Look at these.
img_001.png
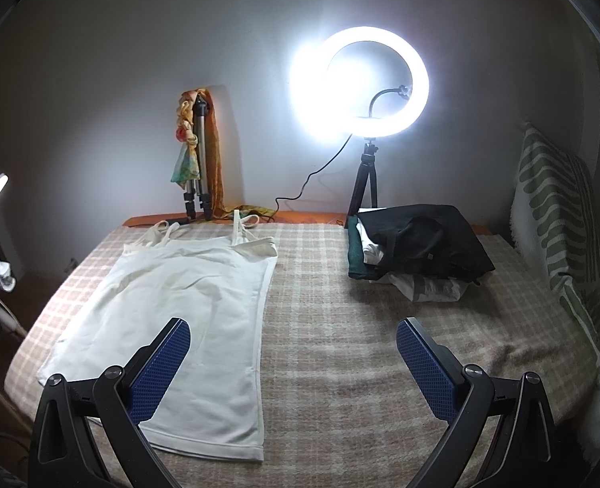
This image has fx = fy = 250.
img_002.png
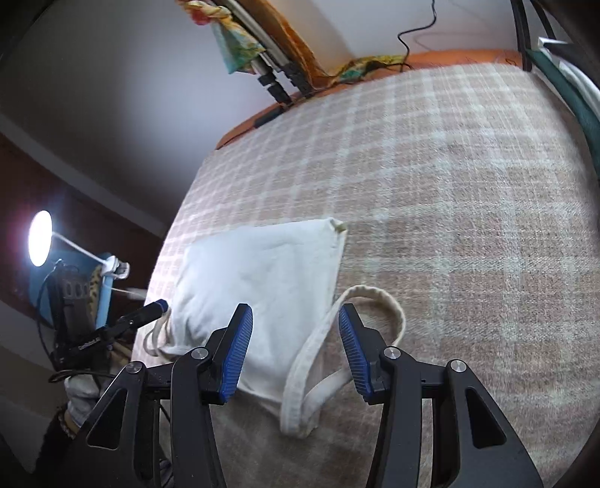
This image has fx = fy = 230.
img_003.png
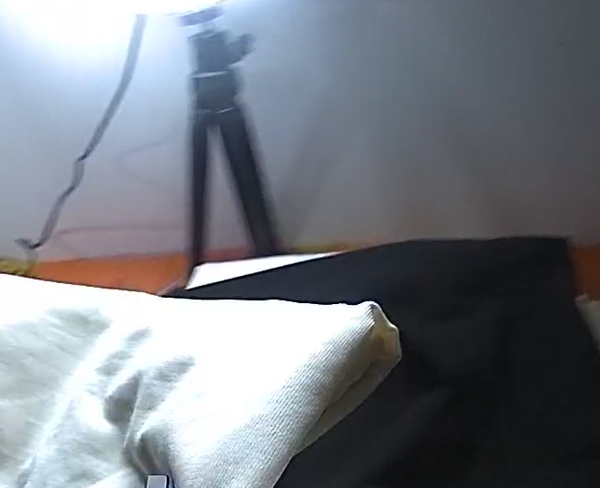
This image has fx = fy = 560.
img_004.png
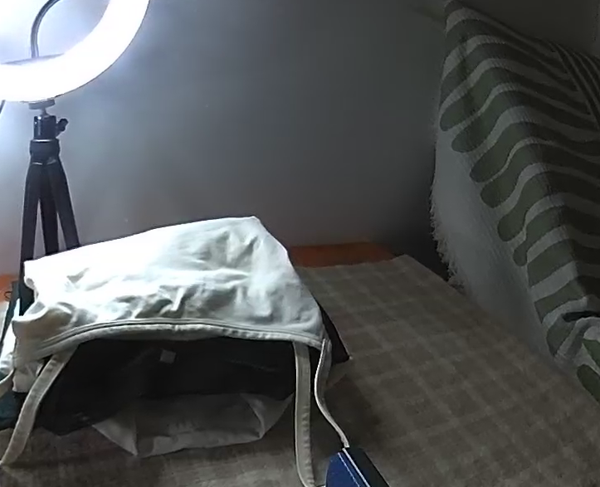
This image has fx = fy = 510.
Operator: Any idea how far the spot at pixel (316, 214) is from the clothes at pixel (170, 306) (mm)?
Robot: 397 mm
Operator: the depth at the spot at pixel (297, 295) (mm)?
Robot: 390 mm
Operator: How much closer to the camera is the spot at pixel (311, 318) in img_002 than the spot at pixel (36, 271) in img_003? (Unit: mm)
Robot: 345 mm
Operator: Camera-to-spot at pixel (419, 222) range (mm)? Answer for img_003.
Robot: 465 mm
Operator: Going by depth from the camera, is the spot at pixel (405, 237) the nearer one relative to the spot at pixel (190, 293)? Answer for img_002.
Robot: yes
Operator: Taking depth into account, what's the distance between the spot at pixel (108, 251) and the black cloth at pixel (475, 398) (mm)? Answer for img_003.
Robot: 360 mm
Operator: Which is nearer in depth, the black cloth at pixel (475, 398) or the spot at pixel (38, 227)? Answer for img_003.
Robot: the black cloth at pixel (475, 398)
